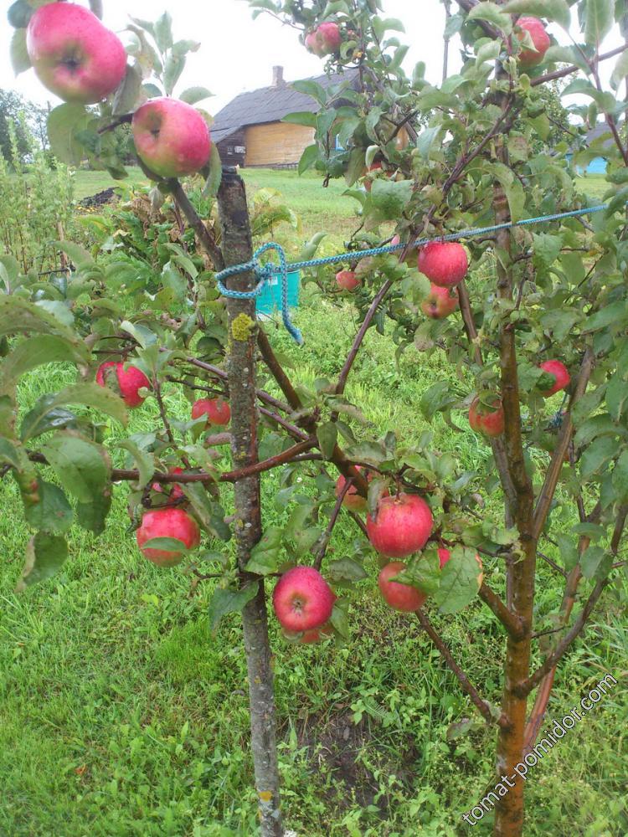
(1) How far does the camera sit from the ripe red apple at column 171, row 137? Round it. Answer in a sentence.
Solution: The camera depth at the ripe red apple at column 171, row 137 is 94 centimetres.
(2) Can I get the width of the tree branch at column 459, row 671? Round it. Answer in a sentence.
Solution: A gripper closing on the tree branch at column 459, row 671 needs an opening of about 1 centimetre.
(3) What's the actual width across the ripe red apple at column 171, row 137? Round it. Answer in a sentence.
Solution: Edge to edge, the ripe red apple at column 171, row 137 spans 8 centimetres.
